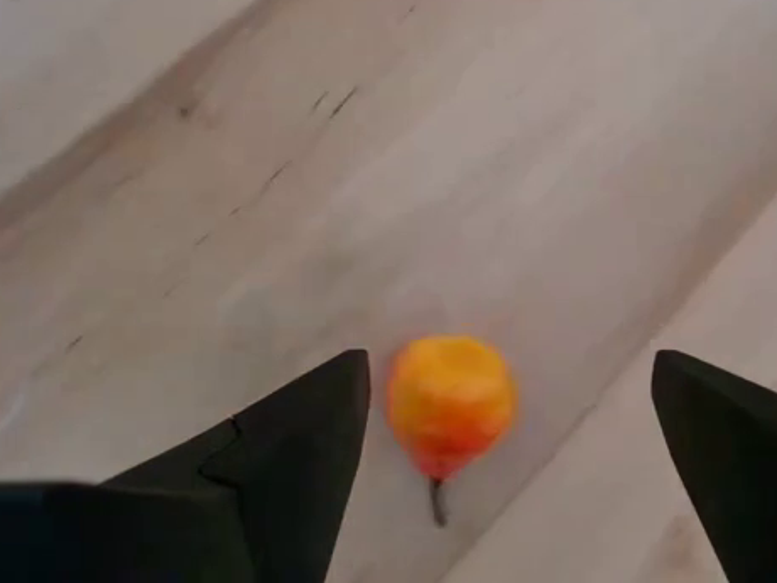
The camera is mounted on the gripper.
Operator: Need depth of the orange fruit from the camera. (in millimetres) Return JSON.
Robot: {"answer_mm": 116}
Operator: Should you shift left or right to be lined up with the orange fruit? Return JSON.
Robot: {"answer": "left"}
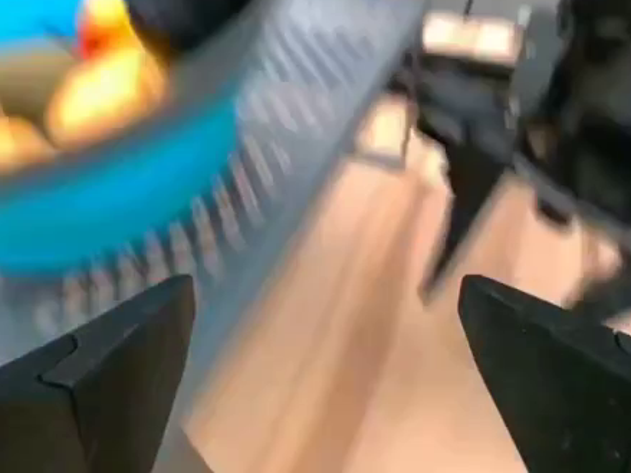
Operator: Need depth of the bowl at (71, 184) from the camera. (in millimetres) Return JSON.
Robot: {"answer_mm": 122}
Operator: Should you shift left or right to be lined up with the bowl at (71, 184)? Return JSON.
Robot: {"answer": "left"}
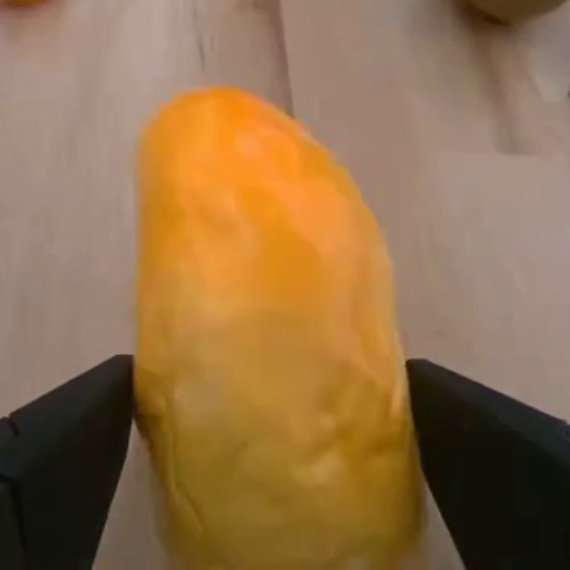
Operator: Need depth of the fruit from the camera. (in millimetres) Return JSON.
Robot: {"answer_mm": 90}
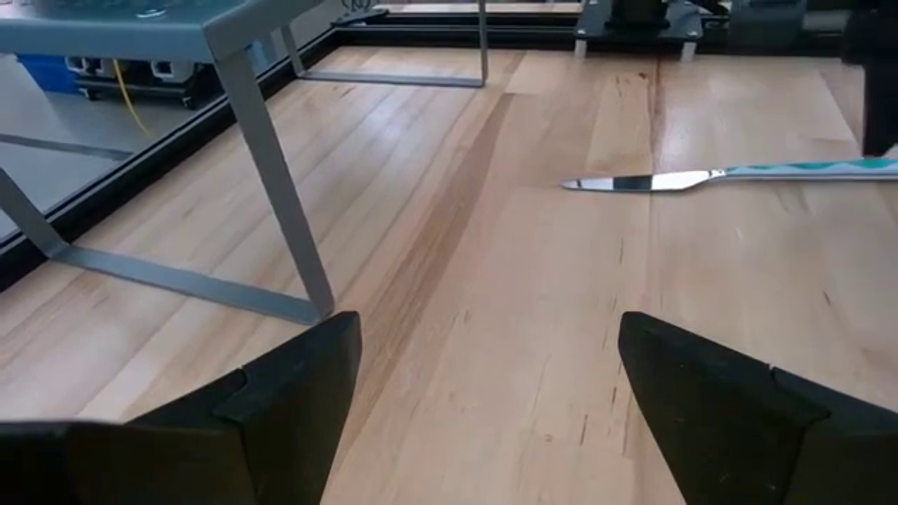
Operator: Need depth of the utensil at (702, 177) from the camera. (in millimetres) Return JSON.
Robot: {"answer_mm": 311}
